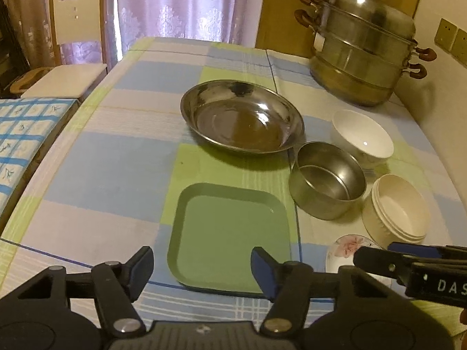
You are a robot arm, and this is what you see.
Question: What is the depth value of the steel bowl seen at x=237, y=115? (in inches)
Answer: roughly 18.0in

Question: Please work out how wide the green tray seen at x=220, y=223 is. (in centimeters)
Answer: roughly 14.6cm

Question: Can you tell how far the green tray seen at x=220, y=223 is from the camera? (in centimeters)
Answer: roughly 31.9cm

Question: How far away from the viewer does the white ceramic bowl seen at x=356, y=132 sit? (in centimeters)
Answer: roughly 40.6cm

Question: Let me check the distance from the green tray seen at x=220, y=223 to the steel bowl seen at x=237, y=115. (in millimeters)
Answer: roughly 228mm

